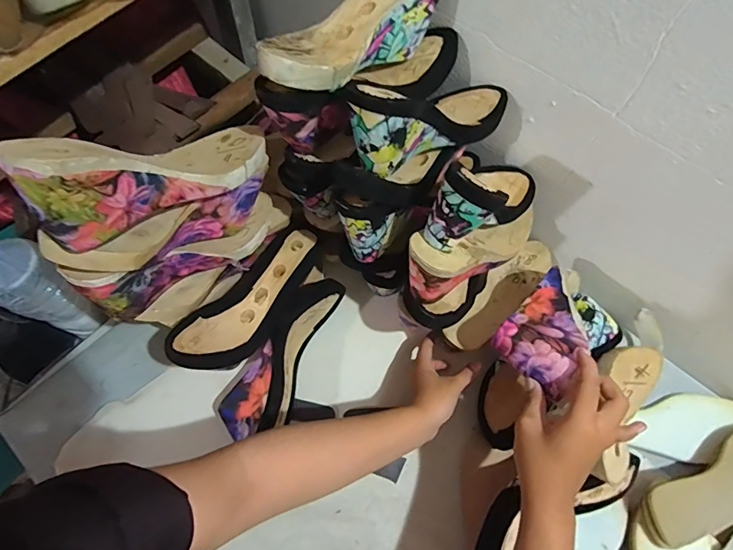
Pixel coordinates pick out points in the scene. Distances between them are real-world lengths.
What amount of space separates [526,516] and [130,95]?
738 mm

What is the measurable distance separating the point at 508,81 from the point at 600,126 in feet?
0.367

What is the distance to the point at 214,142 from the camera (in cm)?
46.7

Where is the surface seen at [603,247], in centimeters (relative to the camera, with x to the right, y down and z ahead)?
(30.9, -3.7, 58.3)

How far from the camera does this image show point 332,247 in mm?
600

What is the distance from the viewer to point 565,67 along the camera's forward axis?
447 mm

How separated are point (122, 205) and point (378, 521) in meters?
0.449

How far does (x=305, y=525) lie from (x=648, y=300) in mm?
518

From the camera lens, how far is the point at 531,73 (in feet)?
1.571

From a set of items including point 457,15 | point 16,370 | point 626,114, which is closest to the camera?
point 626,114

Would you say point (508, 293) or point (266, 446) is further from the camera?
point (508, 293)

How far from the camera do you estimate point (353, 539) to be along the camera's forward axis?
20.39 inches

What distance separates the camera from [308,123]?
0.429 m

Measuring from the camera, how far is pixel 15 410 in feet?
1.750

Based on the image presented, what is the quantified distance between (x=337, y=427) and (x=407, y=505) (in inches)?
7.41

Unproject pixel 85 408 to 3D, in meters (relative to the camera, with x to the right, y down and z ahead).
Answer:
(-0.364, 0.173, 0.548)

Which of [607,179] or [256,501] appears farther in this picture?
[607,179]

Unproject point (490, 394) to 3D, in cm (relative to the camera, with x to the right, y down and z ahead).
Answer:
(15.8, 15.4, 56.5)

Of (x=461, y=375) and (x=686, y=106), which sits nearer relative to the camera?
(x=686, y=106)

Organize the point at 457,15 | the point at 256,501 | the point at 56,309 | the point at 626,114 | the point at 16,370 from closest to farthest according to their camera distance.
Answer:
1. the point at 256,501
2. the point at 626,114
3. the point at 457,15
4. the point at 56,309
5. the point at 16,370

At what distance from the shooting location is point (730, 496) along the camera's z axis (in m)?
0.517

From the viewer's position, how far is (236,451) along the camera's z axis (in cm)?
36.1

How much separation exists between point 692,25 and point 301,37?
333mm
